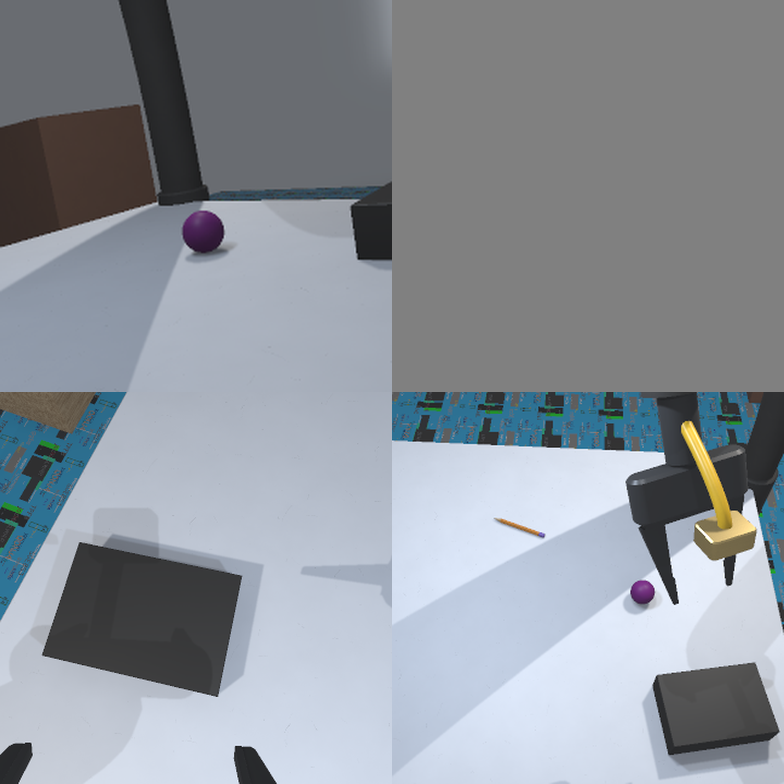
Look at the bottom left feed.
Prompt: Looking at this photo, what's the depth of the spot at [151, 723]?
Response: 35 cm

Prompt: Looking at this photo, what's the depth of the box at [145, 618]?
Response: 33 cm

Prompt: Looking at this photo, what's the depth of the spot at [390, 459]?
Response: 42 cm

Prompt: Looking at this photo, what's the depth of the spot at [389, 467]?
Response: 42 cm

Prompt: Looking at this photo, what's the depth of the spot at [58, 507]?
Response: 129 cm

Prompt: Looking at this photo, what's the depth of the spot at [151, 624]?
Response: 33 cm

